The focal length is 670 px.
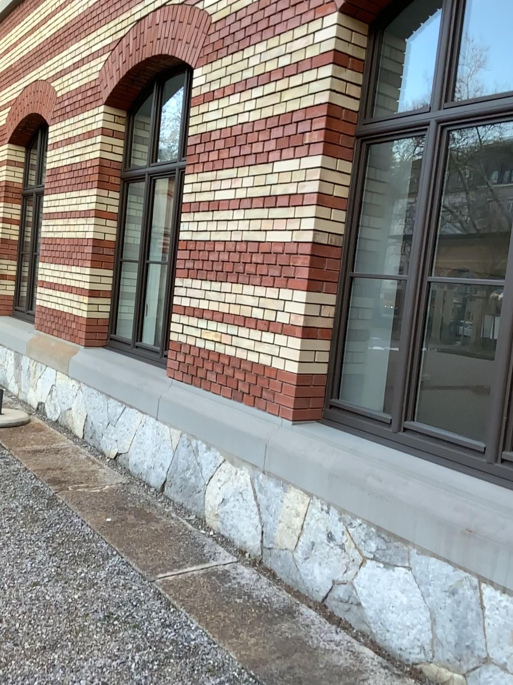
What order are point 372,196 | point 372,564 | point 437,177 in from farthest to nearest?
point 372,196 → point 437,177 → point 372,564

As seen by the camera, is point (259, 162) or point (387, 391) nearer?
point (387, 391)

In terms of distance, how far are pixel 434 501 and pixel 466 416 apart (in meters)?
0.47

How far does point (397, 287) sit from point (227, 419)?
1360mm

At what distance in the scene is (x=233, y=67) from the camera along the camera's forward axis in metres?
4.52

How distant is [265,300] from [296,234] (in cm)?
47

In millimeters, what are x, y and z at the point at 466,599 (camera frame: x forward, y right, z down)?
(2774, 856, 1045)

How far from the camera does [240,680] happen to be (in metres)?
2.77

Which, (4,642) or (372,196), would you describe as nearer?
(4,642)

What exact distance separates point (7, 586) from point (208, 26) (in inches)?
154

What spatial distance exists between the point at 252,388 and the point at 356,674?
1.81 m

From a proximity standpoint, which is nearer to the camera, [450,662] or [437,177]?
[450,662]

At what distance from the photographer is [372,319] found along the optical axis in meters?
4.23

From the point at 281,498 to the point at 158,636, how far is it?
106 centimetres

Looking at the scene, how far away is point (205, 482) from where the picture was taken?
4.46 metres

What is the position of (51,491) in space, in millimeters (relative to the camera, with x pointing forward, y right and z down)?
(4763, -1465, 1069)

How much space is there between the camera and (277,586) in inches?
146

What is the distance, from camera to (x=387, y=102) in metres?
4.17

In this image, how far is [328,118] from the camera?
12.5ft

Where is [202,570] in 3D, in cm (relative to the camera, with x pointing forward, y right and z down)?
(375, -30, 127)

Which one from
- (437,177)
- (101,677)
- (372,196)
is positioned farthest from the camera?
(372,196)

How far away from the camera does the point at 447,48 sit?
337 cm

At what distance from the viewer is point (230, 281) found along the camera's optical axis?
4.45m
